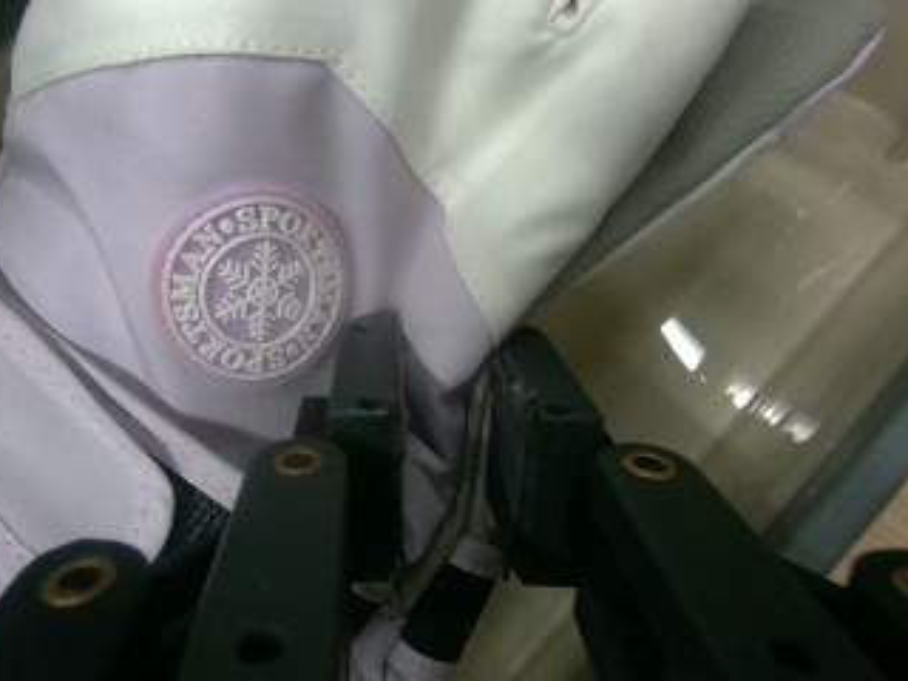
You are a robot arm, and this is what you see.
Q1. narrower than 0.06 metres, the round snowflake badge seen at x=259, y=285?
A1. yes

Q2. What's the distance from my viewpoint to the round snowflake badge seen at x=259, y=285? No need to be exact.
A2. 9 centimetres

